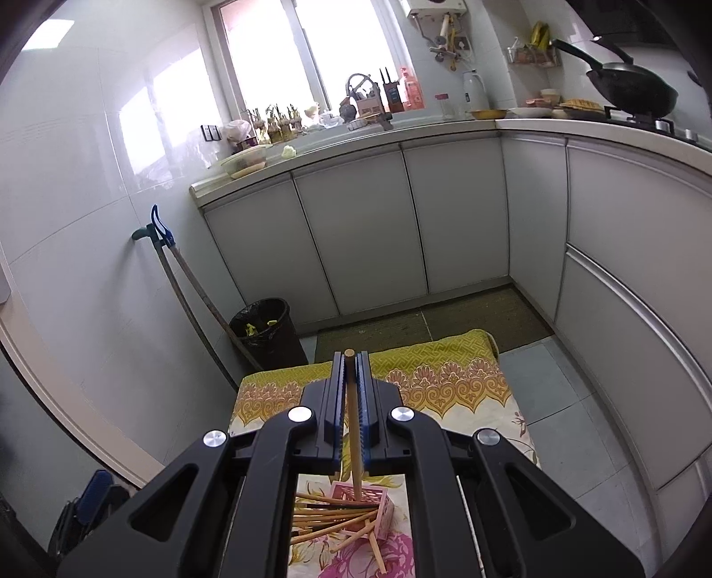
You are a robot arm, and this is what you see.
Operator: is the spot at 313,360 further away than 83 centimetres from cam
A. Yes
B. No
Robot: A
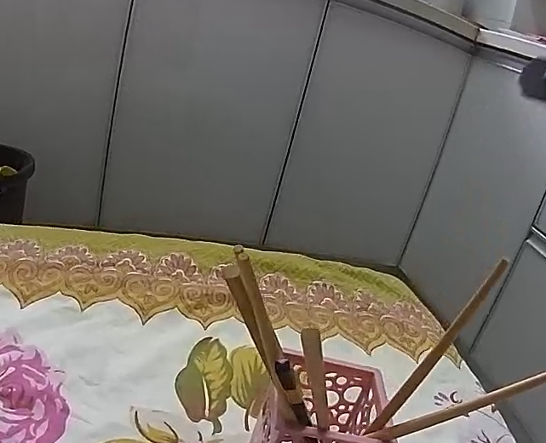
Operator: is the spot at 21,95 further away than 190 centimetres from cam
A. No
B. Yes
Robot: A
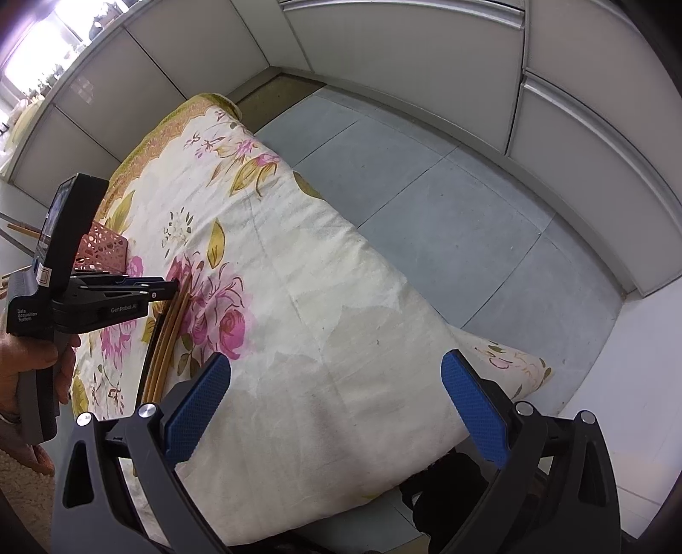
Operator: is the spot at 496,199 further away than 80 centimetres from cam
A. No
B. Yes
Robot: A
